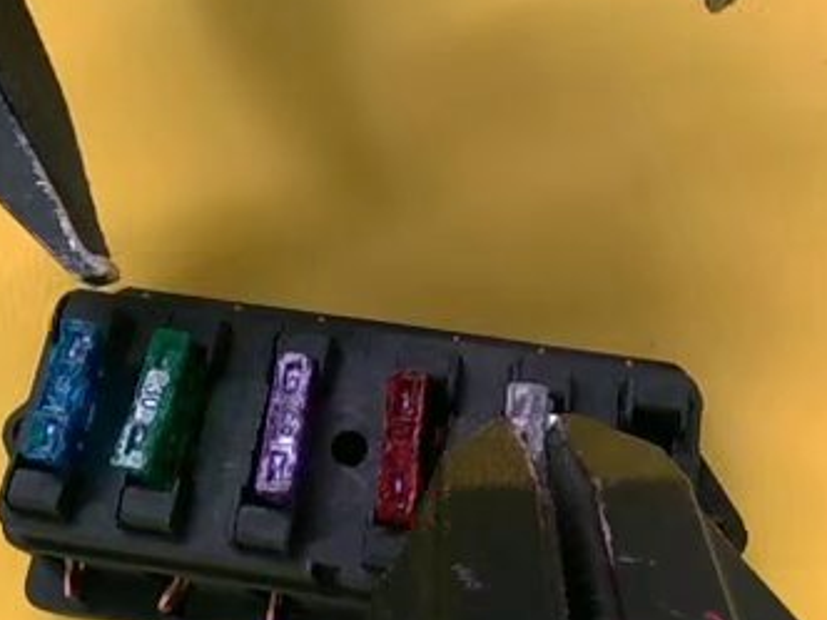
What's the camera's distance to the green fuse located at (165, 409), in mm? 130 mm
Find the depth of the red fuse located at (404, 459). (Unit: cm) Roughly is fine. 13 cm
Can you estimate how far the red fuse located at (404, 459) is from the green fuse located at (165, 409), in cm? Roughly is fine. 3 cm
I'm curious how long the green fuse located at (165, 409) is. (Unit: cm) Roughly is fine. 2 cm
